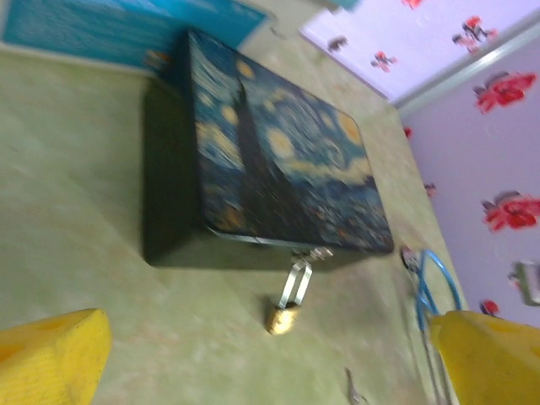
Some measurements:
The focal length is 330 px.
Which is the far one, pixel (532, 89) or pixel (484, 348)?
pixel (532, 89)
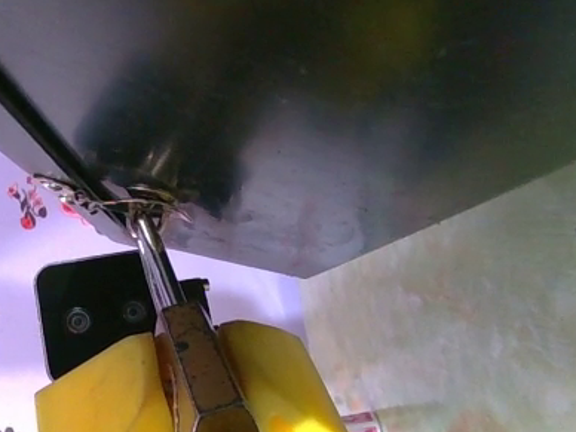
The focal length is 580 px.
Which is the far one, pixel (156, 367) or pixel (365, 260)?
pixel (365, 260)
